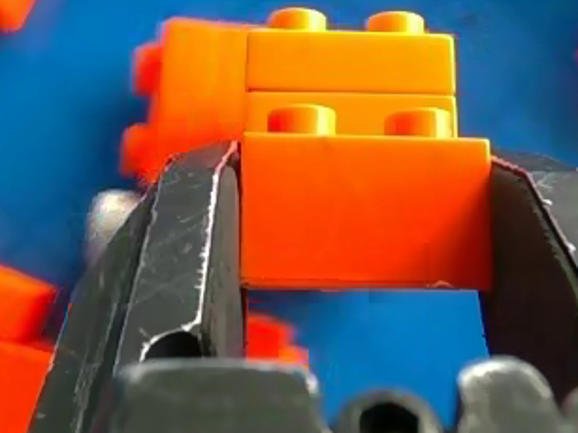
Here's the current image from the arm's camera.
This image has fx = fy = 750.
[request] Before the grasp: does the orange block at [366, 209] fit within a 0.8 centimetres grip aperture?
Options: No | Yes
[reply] No
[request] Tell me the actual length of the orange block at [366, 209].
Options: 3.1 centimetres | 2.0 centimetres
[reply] 3.1 centimetres
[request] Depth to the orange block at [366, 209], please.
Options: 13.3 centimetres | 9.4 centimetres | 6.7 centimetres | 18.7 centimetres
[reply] 9.4 centimetres
